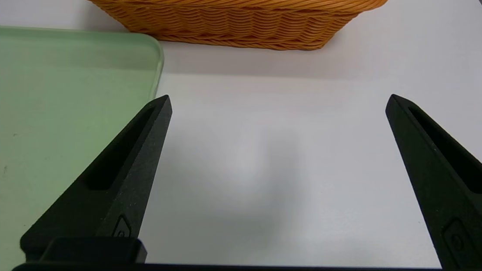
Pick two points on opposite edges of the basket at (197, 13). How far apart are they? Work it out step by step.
Actual size: about 25.1 cm
Edge pixels: (94, 3), (383, 3)
Size in the image = 383 - 94 = 289 px
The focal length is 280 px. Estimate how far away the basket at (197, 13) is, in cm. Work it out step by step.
Distance = focal length * actual size / size in the image = 280 * 25.1 / 289 = 24.3 cm
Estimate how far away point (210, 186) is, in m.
0.23
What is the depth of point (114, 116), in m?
0.26
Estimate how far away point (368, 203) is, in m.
0.23
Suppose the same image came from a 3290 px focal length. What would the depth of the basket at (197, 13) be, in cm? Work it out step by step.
Distance = focal length * actual size / size in the image = 3290 * 25.1 / 289 = 285.7 cm
